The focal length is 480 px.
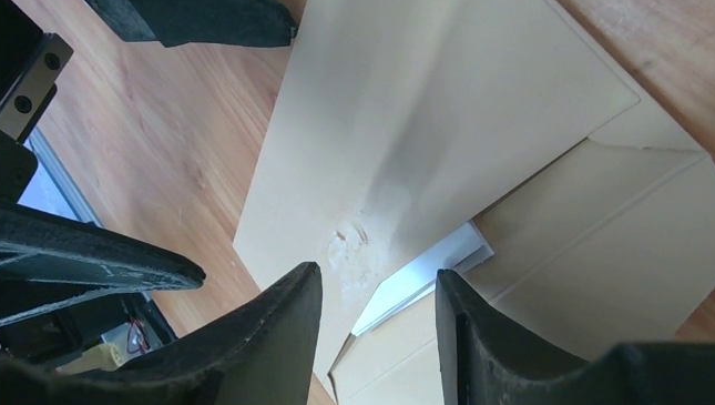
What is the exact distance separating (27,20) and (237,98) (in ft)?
0.252

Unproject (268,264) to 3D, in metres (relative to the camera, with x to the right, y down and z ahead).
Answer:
(-0.046, 0.033, 0.256)

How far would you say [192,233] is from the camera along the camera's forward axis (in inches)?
13.39

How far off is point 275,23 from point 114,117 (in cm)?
26.0

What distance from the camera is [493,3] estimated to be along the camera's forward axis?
0.358 feet

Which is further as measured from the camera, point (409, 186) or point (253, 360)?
point (409, 186)

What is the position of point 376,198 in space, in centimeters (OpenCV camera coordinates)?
(0.7, -0.1, 16.7)

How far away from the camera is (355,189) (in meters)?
0.174

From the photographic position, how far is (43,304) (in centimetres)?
13.8

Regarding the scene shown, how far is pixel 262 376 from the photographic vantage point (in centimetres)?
8.5

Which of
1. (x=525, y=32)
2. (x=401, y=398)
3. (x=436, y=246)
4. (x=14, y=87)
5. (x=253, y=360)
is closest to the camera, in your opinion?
(x=253, y=360)

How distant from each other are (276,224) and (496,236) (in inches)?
4.92

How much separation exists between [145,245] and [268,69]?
96 mm

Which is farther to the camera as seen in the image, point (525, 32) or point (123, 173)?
point (123, 173)

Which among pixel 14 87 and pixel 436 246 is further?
pixel 14 87

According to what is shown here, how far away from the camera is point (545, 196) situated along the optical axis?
0.116 meters

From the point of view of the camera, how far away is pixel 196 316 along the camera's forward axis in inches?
16.32

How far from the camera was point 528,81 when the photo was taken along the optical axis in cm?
10.9

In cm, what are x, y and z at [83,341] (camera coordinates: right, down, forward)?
(-29.6, 15.1, 53.3)

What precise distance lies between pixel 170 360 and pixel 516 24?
9.7 centimetres

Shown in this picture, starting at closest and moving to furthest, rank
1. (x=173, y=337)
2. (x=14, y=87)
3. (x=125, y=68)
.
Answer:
(x=14, y=87)
(x=125, y=68)
(x=173, y=337)

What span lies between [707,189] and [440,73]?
0.226ft

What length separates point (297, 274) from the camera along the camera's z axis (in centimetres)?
13.2
